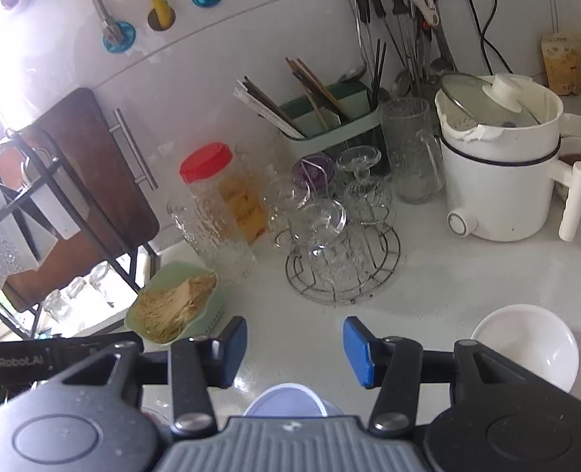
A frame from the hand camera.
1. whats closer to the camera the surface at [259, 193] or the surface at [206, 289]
the surface at [206, 289]
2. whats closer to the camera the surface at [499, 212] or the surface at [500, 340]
the surface at [500, 340]
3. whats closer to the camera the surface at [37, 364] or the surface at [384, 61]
the surface at [37, 364]
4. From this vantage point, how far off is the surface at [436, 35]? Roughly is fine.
45 centimeters
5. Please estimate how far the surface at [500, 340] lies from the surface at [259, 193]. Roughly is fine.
42 centimeters
